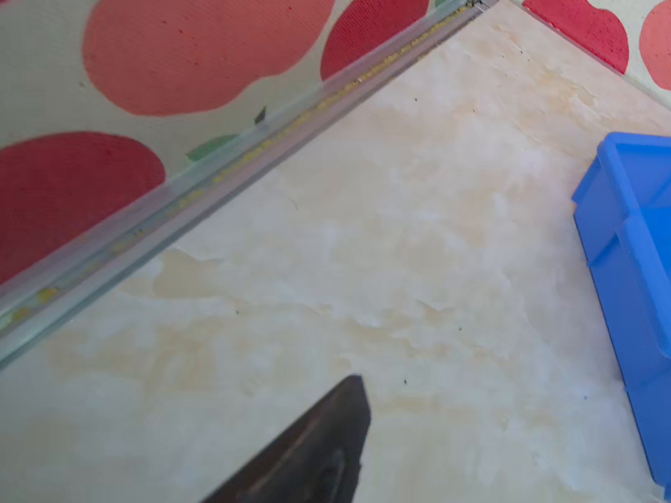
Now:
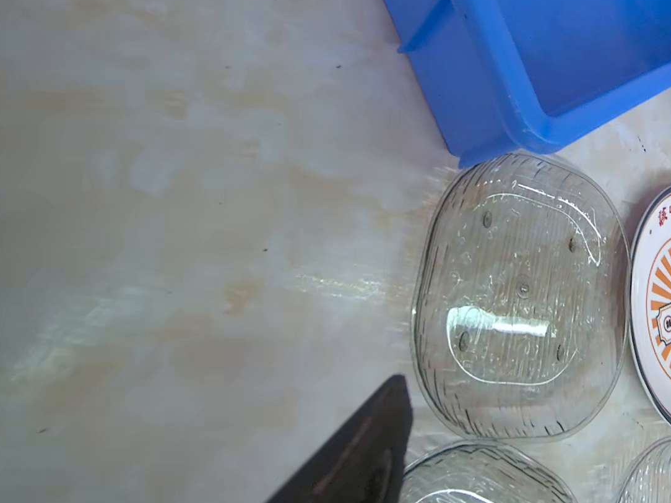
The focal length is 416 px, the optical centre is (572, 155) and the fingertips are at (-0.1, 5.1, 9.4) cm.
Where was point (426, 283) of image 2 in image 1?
out of view
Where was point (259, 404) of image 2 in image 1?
out of view
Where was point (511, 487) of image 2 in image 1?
out of view
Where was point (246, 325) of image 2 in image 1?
out of view
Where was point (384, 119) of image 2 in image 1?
[610, 443]
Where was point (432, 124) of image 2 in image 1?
[641, 451]
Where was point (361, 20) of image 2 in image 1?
[600, 362]
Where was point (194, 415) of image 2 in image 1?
out of view
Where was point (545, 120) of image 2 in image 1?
out of view
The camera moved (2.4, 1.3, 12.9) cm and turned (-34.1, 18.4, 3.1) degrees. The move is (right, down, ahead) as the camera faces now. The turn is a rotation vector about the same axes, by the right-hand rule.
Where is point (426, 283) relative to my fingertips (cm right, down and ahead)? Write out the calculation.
Match in image 1: out of view, so can't triangulate
Depth ≈ 21.9 cm
Right of the camera ≈ -7.7 cm
Down from the camera ≈ 6.3 cm
Offset = (right, down, depth) - fingertips = (-7.7, 6.3, 21.9) - (-0.1, 5.1, 9.4) = (-7.6, 1.2, 12.5) cm
Is that point where the fingertips would close? no
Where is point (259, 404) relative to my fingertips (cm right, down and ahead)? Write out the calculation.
Match in image 1: out of view, so can't triangulate
Depth ≈ 16.8 cm
Right of the camera ≈ -12.7 cm
Down from the camera ≈ 9.4 cm
Offset = (right, down, depth) - fingertips = (-12.7, 9.4, 16.8) - (-0.1, 5.1, 9.4) = (-12.6, 4.3, 7.4) cm
Is that point where the fingertips would close? no
